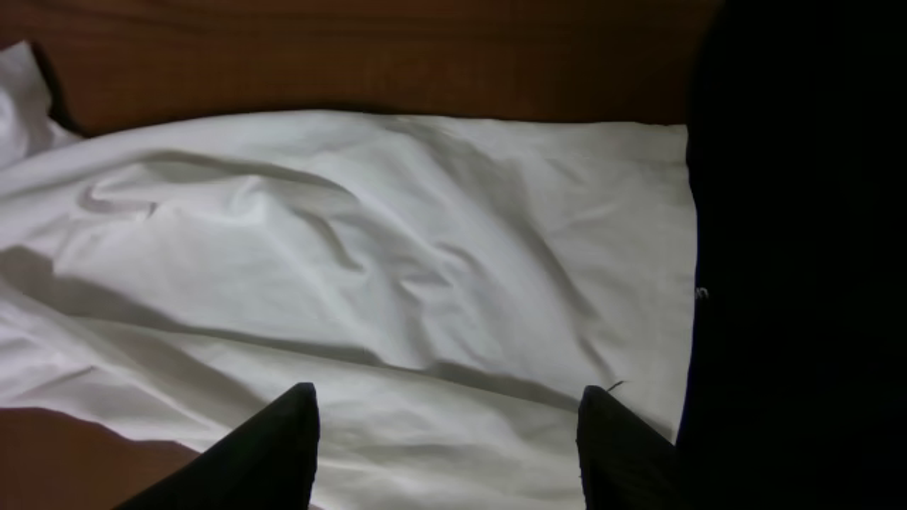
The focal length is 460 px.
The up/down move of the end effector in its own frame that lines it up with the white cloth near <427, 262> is 2.0 inches down.
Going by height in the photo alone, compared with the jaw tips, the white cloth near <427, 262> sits higher.
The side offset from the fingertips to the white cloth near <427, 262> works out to 0.6 inches left.
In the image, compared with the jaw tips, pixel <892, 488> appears lower.
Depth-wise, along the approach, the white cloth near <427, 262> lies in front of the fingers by 7.2 inches.
